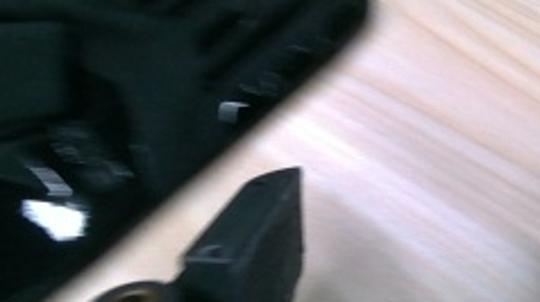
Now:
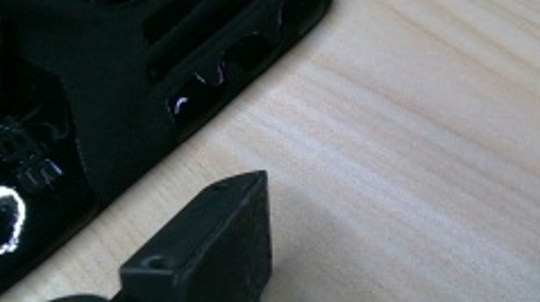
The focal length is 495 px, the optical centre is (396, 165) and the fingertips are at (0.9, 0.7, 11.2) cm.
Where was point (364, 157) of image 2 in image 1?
[400, 167]
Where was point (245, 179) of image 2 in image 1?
[282, 175]
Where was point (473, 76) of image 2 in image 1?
[501, 93]
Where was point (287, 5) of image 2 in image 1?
[325, 21]
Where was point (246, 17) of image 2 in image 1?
[287, 31]
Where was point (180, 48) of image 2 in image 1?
[228, 59]
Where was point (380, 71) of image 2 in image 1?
[416, 87]
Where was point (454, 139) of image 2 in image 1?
[482, 151]
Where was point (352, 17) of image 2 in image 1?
[390, 35]
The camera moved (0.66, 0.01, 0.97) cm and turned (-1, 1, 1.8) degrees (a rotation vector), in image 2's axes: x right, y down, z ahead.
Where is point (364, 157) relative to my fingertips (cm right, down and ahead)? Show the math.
Same point in image 1: (400, 167)
Lens distortion: small
Corrected for the turn = (400, 167) rotated by (1, -1, -1.8) degrees = (391, 158)
Shift in x = 391 − 364 = 27 px
Pixels from centre = 391 − 396 = -5 px
Depth = (focal length × move right − pixels from centre × move ahead) ÷ shift = (495 × 0.66 − (-5) × 0.97) ÷ 27 = (326.7 − (-4.85)) ÷ 27 = 331.55 ÷ 27 = 12.3 cm
Right of the camera = (x − centre x) × depth ÷ focal length = (364 − 396) × 12.3 ÷ 495 = -0.8 cm
Down from the camera = (y − centre y) × depth ÷ focal length = (157 − 165) × 12.3 ÷ 495 = -0.2 cm
From the fingertips = (right, down, depth) − fingertips = (-0.8, -0.2, 12.3) − (0.9, 0.7, 11.2) = (-1.7, -0.9, 1.1) cm
Between the fingers? maybe
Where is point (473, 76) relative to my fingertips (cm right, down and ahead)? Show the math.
Same point in image 1: (501, 93)
Lens distortion: small
Corrected for the turn = (501, 93) rotated by (1, -1, -1.8) degrees = (490, 81)
Shift in x = 490 − 473 = 17 px
Pixels from centre = 490 − 396 = 94 px
Depth = (focal length × move right − pixels from centre × move ahead) ÷ shift = (495 × 0.66 − 94 × 0.97) ÷ 17 = (326.7 − 91.18) ÷ 17 = 235.52 ÷ 17 = 13.9 cm
Right of the camera = (x − centre x) × depth ÷ focal length = (473 − 396) × 13.9 ÷ 495 = 2.2 cm
Down from the camera = (y − centre y) × depth ÷ focal length = (76 − 165) × 13.9 ÷ 495 = -2.5 cm
From the fingertips = (right, down, depth) − fingertips = (2.2, -2.5, 13.9) − (0.9, 0.7, 11.2) = (1.3, -3.2, 2.7) cm
Between the fingers? no
